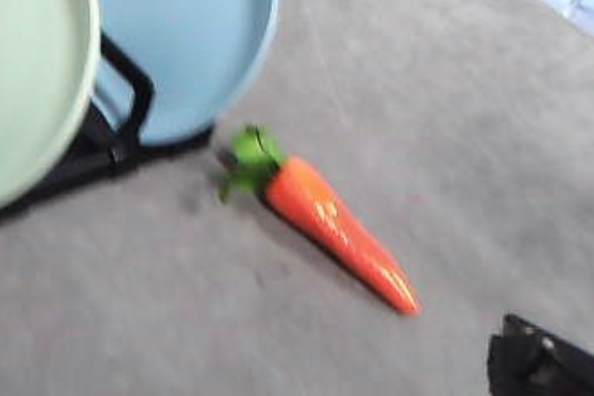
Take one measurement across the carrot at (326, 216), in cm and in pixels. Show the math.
Actual span: about 14.8 cm
Endpoints: (229, 154), (397, 262)
Span in pixels = sqrt((397 - 229)^2 + (262 - 154)^2) = 200 px
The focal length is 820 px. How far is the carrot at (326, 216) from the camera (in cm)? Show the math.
Distance from the camera = focal length * actual span / span in pixels = 820 * 14.8 / 200 = 60.7 cm
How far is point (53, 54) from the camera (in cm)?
50.5
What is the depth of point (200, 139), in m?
0.648
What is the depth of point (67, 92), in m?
0.489
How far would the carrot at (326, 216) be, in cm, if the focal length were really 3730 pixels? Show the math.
Distance from the camera = focal length * actual span / span in pixels = 3730 * 14.8 / 200 = 276.0 cm
